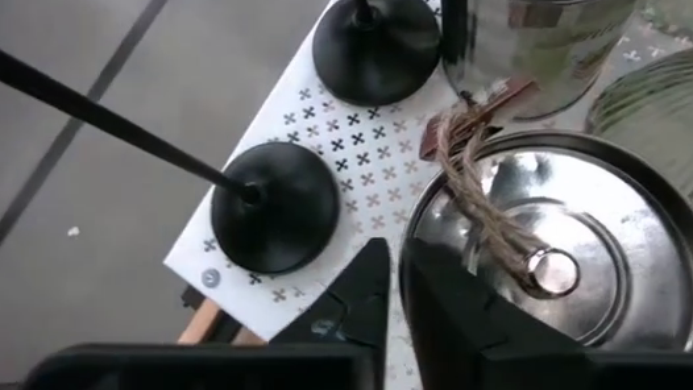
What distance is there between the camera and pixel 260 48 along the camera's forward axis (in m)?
1.449

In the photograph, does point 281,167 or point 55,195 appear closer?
point 281,167

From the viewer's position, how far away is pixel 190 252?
0.229 metres

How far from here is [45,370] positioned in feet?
0.117

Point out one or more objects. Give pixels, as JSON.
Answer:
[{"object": "metal tin", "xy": [577, 268]}]

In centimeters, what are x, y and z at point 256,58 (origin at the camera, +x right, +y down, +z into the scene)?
(-30.4, -46.1, 144.2)

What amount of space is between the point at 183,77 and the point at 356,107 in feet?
4.726

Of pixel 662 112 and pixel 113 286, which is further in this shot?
pixel 113 286

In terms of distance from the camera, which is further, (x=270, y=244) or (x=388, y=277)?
(x=270, y=244)

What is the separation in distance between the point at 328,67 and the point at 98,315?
138.9cm

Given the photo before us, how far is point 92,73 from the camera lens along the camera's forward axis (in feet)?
5.241

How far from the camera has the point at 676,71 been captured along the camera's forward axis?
0.152 meters

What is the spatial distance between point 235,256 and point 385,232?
0.247 feet

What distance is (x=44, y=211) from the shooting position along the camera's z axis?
145.4 centimetres

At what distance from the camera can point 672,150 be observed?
16.0cm

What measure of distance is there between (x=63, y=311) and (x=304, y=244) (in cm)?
146.8

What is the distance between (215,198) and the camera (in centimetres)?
21.8

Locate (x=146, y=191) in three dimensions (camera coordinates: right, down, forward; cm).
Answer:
(-63.5, -1.1, 136.8)
